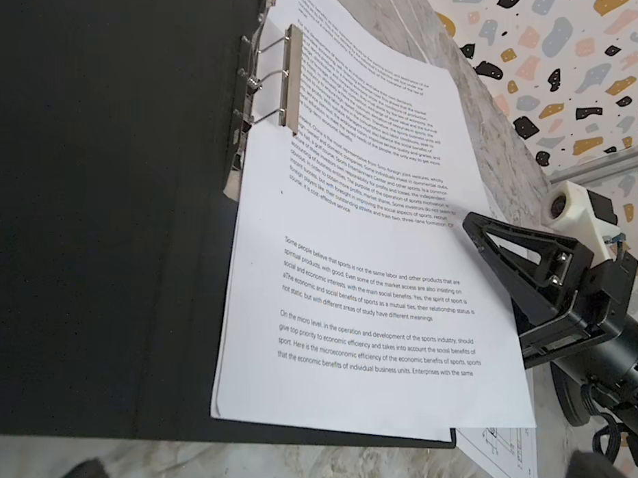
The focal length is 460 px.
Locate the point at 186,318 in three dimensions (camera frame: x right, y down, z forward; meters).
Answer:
(-0.054, 0.031, 0.194)

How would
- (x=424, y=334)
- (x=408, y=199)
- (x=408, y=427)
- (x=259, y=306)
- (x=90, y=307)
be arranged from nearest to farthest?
(x=90, y=307), (x=259, y=306), (x=408, y=427), (x=424, y=334), (x=408, y=199)

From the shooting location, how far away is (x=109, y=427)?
16.1cm

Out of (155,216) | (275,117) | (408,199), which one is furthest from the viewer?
(408,199)

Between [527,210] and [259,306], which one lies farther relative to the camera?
[527,210]

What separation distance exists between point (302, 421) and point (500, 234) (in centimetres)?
18.5

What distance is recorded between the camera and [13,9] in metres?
0.168

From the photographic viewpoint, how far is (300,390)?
23.5 centimetres

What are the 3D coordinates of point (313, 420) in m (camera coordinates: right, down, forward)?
(-0.002, 0.086, 0.237)

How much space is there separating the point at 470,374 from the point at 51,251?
300 millimetres

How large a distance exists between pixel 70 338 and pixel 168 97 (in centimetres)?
10.7

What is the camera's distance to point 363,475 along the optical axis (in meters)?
0.259

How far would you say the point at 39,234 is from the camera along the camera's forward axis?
15.8cm

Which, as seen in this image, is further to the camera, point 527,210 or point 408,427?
point 527,210

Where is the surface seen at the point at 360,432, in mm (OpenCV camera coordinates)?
(24, 103, 263)

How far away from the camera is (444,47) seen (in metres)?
0.554

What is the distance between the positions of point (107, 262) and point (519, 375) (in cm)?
31.9

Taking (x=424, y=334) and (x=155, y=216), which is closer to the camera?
(x=155, y=216)

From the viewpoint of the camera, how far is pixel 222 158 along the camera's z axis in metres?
0.231

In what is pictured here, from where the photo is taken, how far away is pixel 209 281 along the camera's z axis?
208mm

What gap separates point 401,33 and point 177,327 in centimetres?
38.2

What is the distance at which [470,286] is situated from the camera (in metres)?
0.361

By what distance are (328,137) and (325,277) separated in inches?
3.67
